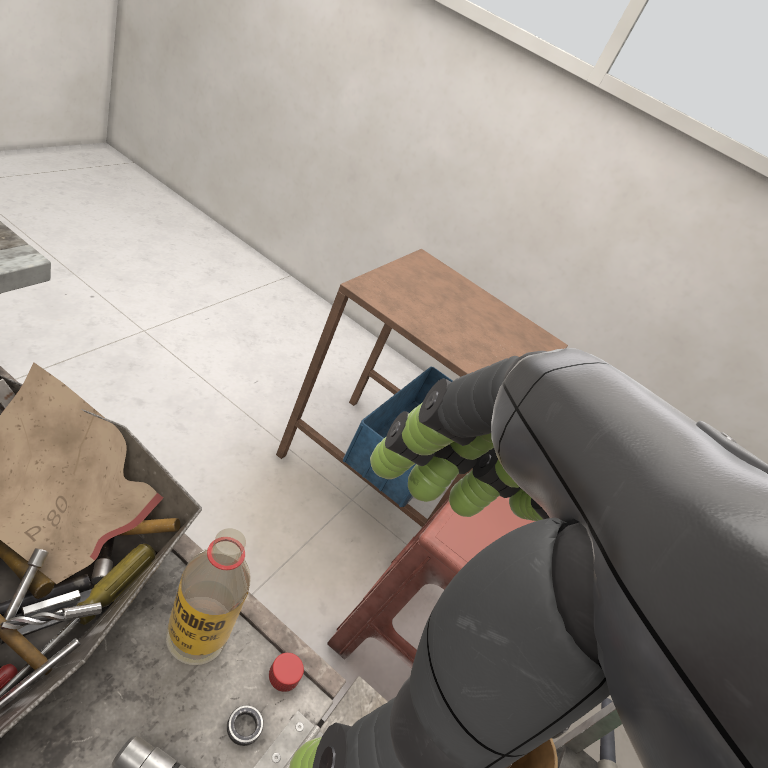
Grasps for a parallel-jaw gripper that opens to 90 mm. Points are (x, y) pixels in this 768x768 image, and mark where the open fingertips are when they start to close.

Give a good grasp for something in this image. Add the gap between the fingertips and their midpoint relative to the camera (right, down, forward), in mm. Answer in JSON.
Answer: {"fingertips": [[262, 659], [307, 689]], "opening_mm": 51, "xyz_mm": [-93, 272, 562]}

